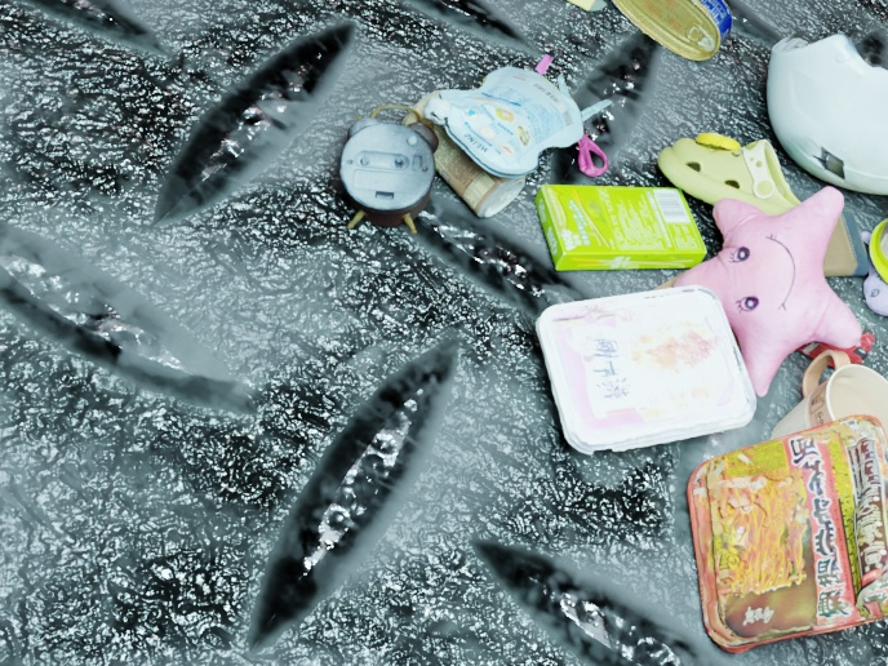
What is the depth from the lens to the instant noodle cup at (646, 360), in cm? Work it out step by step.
Opposite edges: (550, 387), (740, 351)
Actual size across the line of sight ≈ 16.8 cm
Size in the image = sqrt((740 - 550)^2 + (387 - 351)^2) = 193 px
Focal length ≈ 1180 px
Distance = focal length * actual size / size in the image = 1180 * 16.8 / 193 = 102.7 cm
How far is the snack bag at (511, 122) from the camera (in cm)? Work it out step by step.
Opposite edges: (464, 152), (565, 85)
Actual size across the line of sight ≈ 11.2 cm
Size in the image = sqrt((565 - 464)^2 + (152 - 85)^2) = 121 px
Distance = focal length * actual size / size in the image = 1180 * 11.2 / 121 = 109.2 cm
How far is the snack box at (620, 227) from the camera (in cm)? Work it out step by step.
Opposite edges: (541, 227), (698, 227)
Actual size across the line of sight ≈ 15.1 cm
Size in the image = 698 - 541 = 157 px
Distance = focal length * actual size / size in the image = 1180 * 15.1 / 157 = 113.5 cm
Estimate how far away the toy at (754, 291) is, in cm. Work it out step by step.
Opposite edges: (757, 209), (757, 395)
Actual size across the line of sight ≈ 17.3 cm
Size in the image = 395 - 209 = 186 px
Distance = focal length * actual size / size in the image = 1180 * 17.3 / 186 = 109.8 cm
